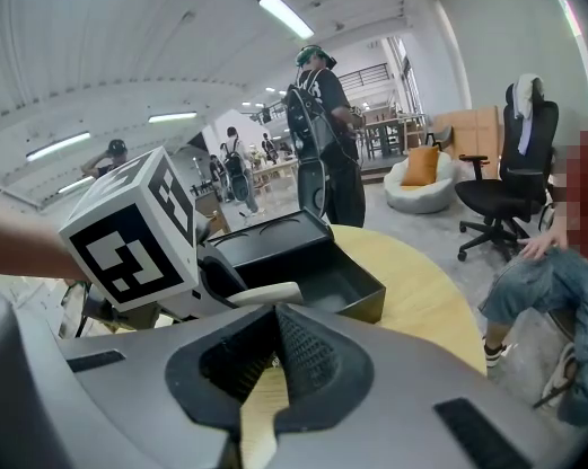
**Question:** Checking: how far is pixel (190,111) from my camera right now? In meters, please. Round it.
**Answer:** 3.08 meters

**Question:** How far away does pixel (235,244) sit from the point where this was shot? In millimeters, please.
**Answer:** 318 millimeters

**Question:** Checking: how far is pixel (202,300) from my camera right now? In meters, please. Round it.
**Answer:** 0.13 meters

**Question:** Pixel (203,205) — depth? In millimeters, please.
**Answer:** 2106 millimeters

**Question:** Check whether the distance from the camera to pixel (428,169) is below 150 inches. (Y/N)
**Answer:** Y

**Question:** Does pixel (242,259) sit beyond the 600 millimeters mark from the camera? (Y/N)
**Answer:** N

